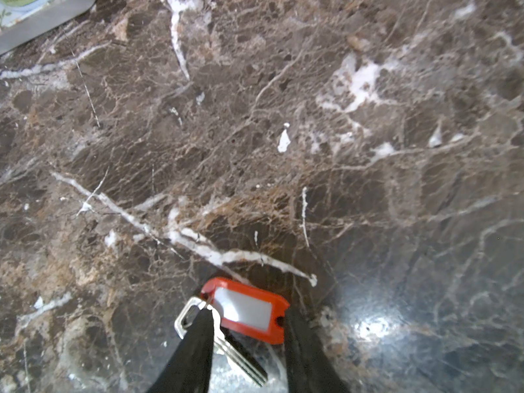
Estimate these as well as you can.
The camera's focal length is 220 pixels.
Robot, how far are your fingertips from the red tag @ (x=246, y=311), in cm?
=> 1.5 cm.
